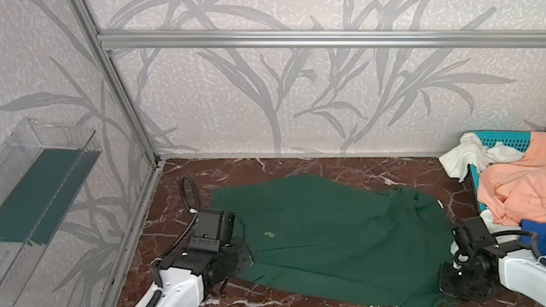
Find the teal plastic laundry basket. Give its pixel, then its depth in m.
(519, 141), 1.173 m
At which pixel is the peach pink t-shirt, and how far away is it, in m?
(535, 187), 1.035 m
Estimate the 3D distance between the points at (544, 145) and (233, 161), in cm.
91.5
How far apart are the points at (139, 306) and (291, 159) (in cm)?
77.8
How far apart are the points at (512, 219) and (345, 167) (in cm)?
48.4
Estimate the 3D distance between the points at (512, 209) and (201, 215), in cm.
74.0
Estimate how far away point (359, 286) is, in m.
0.92
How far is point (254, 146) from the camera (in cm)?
126.4
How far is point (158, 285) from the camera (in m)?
0.56
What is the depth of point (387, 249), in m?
1.04
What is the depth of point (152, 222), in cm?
108.9
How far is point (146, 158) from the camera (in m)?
1.24
